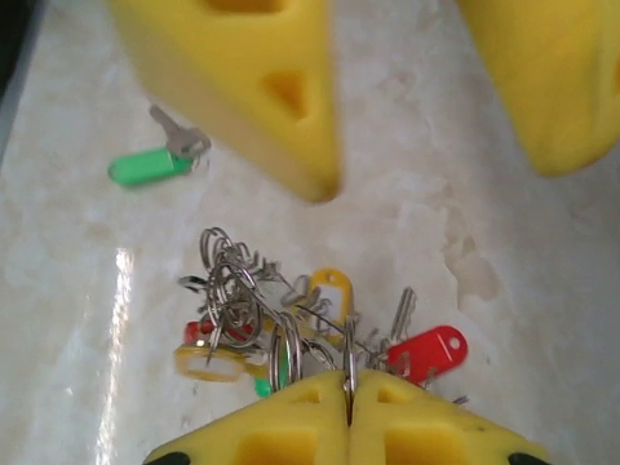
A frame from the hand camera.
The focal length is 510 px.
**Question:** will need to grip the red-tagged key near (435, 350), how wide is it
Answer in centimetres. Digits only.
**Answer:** 2.2

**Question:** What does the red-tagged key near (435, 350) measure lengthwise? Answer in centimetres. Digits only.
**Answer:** 4.0

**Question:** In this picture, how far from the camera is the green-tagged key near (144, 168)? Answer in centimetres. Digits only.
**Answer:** 30.3

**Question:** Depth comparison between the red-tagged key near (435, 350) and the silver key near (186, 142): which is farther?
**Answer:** silver key

